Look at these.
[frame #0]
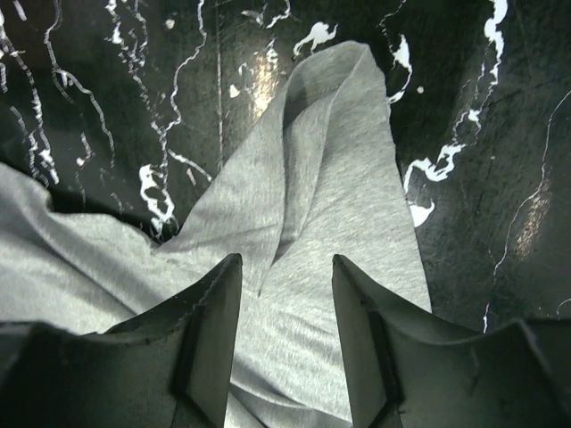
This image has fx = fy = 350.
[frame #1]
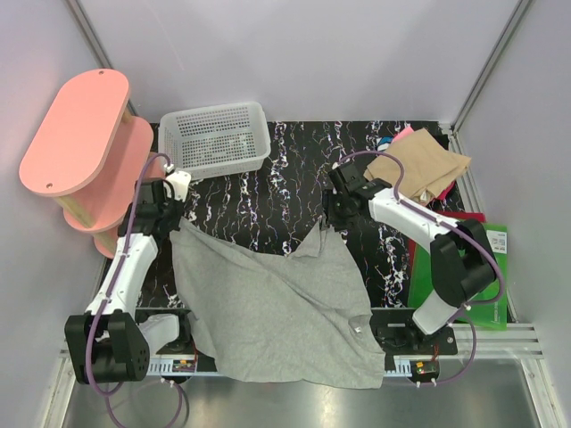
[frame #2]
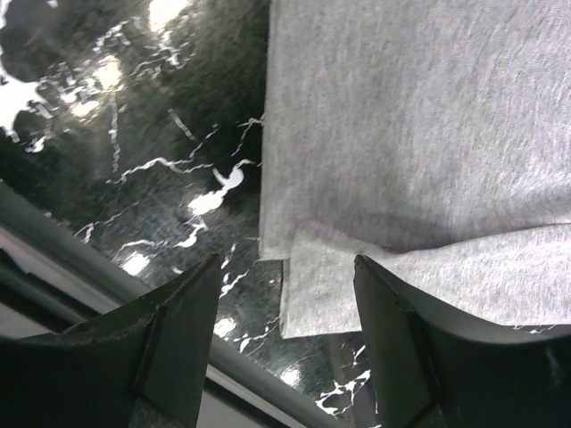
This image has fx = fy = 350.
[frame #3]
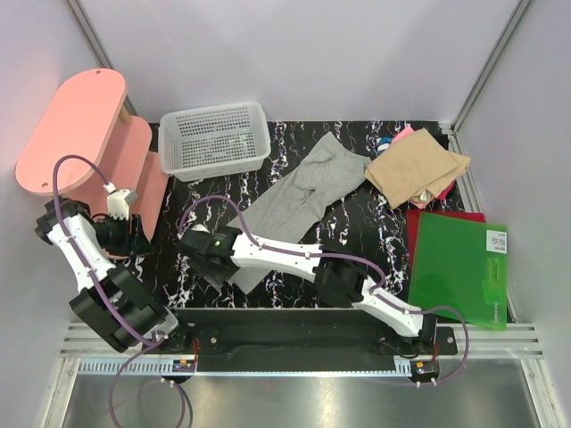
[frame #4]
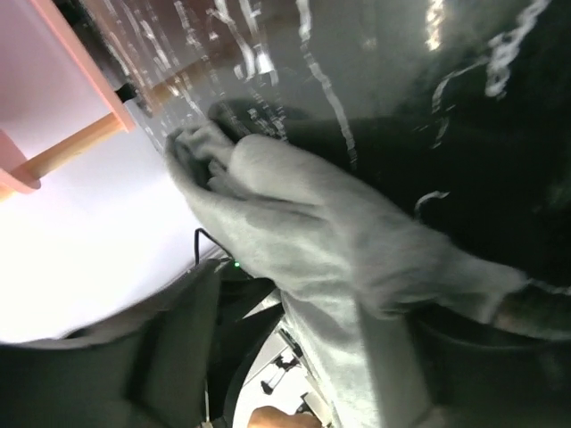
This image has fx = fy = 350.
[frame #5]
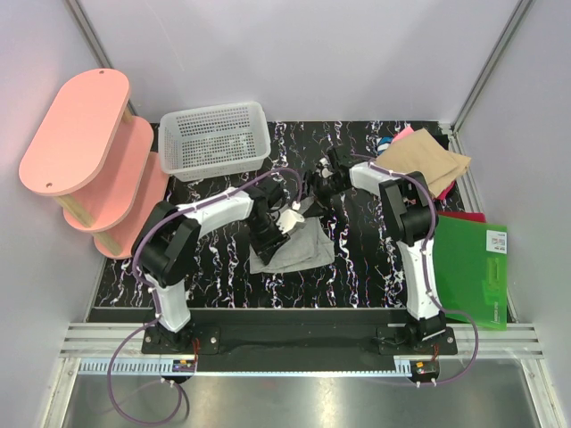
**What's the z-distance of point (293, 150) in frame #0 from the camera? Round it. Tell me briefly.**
Roughly 18 cm from the viewpoint.

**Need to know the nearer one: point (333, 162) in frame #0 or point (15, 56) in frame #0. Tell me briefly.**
The nearer one is point (333, 162) in frame #0.

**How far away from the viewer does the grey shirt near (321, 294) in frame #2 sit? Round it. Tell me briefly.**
About 18 cm from the camera.

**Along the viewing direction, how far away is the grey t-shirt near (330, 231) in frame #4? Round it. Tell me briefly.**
11 cm.

